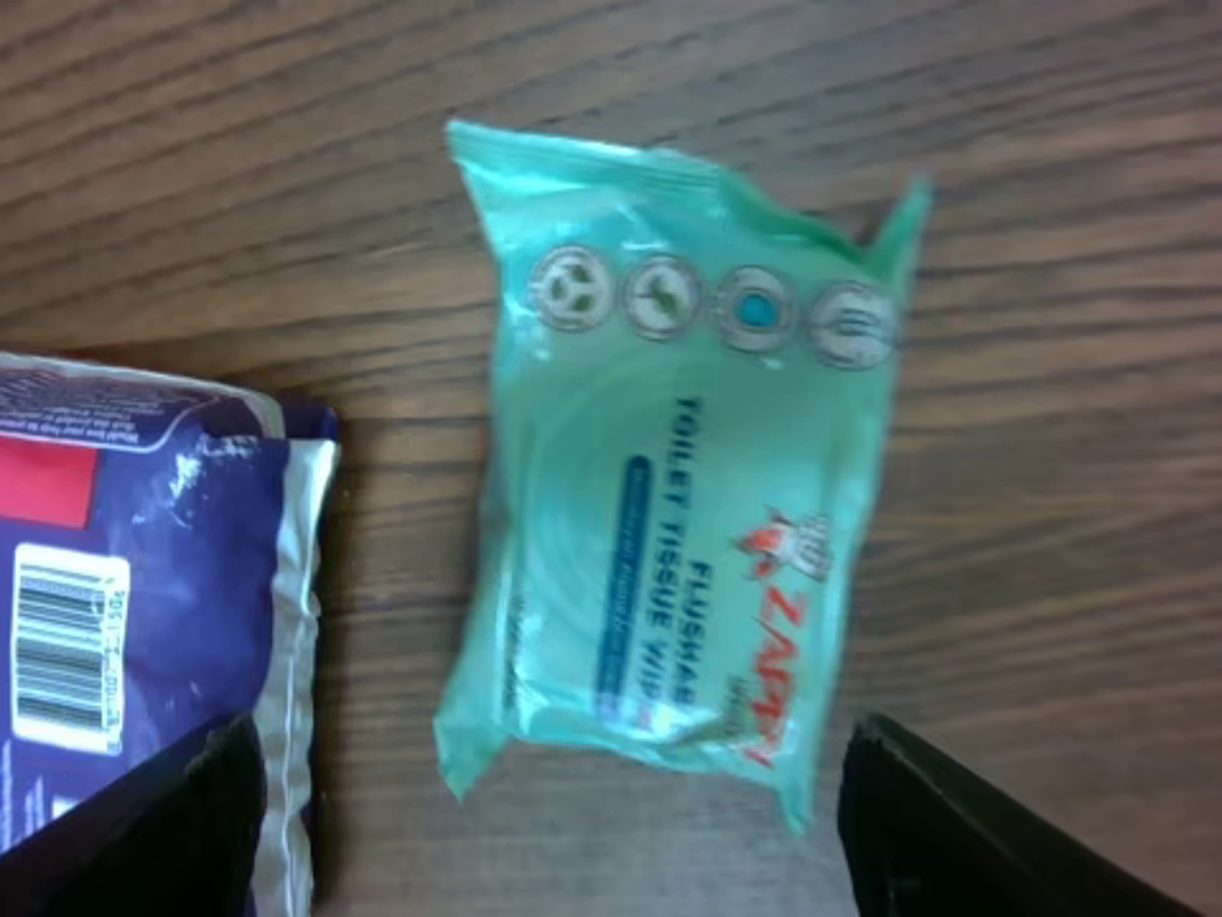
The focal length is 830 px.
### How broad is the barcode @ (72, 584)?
Roughly 1.8 centimeters.

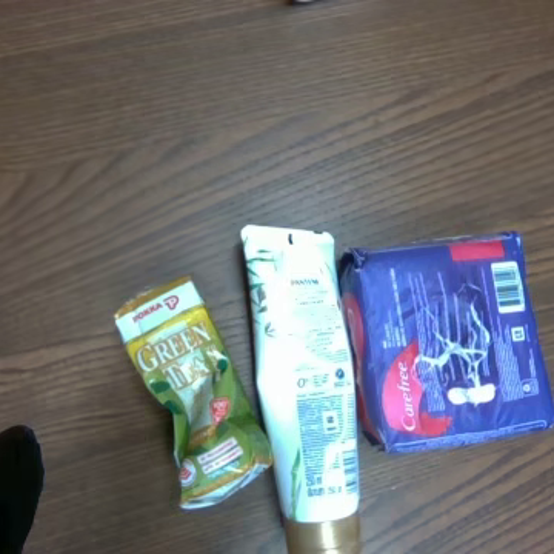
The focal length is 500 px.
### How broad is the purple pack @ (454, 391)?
Roughly 11.9 centimeters.

